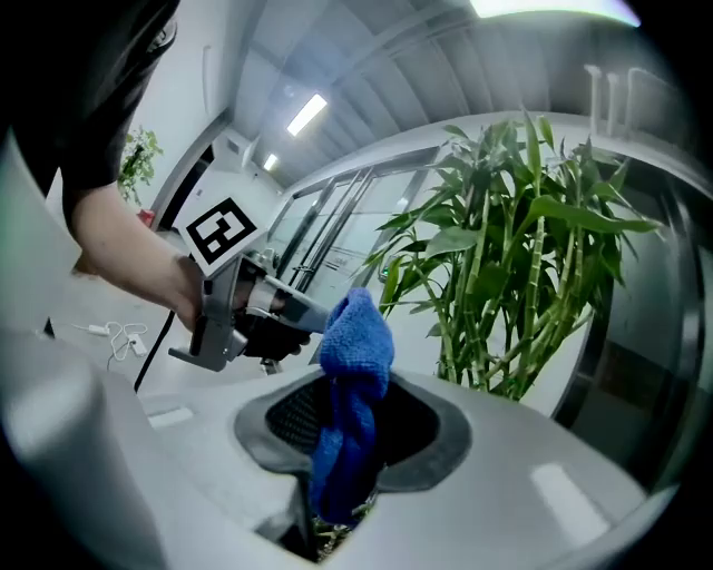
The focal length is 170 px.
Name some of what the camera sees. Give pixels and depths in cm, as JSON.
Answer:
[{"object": "blue cloth", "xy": [357, 335], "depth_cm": 8.3}]

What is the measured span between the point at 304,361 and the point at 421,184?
1.69m

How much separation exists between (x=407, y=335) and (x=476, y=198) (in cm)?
66.6

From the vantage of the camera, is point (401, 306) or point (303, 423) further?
point (401, 306)

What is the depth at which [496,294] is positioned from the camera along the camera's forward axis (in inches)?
8.61

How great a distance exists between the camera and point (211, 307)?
10.9cm

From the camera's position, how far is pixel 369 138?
85.52 inches

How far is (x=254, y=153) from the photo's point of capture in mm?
3770

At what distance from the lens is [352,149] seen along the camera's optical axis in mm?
2550

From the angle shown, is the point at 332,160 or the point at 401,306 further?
the point at 332,160

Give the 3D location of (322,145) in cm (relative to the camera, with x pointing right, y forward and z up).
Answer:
(-68.8, 273.6, 275.4)

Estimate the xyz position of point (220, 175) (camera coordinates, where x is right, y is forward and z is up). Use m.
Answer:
(-3.856, 3.446, 3.069)

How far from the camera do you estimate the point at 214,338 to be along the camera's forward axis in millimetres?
119

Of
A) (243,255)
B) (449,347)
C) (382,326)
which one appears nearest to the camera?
(382,326)

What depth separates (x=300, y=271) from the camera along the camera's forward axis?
179.7 cm

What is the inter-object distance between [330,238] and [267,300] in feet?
5.49

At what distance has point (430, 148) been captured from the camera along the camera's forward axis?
1230 millimetres

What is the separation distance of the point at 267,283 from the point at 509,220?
39.3 centimetres
